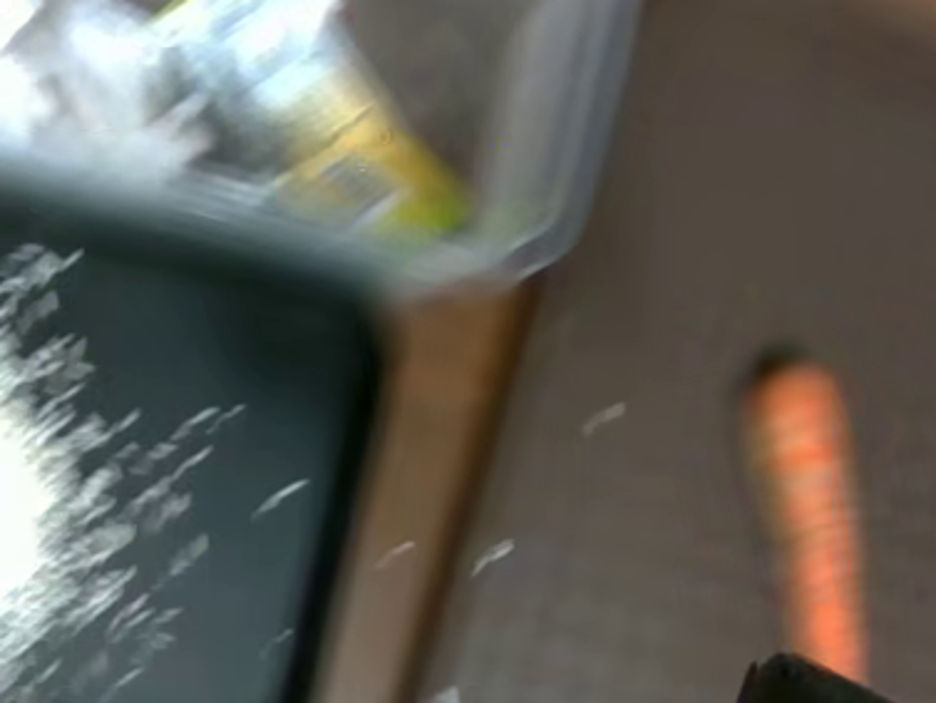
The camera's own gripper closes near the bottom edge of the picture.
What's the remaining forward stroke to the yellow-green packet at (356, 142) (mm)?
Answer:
Still 230 millimetres.
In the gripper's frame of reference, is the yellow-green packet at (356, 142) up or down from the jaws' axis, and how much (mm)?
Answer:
Go 33 millimetres up.
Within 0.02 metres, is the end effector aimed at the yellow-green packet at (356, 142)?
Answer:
No.
